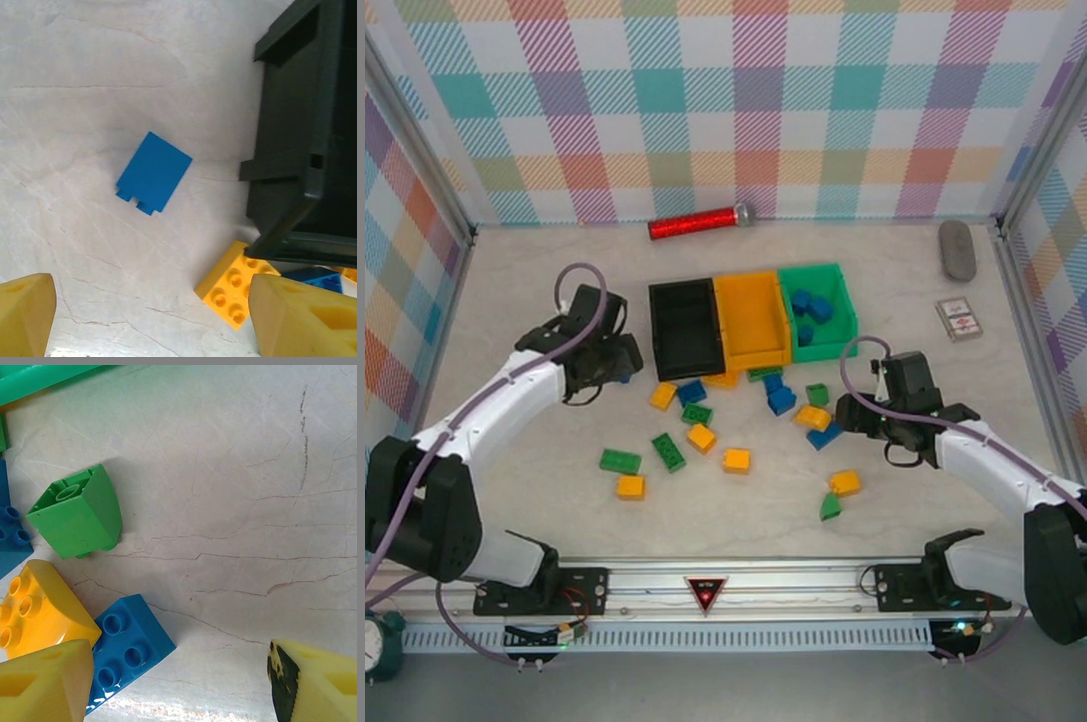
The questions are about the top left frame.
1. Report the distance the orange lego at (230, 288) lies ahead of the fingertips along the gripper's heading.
0.071 m
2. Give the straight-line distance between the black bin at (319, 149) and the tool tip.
0.103 m
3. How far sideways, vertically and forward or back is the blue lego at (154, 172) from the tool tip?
0.002 m to the right, 0.000 m up and 0.088 m forward
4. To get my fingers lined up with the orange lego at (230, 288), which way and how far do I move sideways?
0.052 m to the right
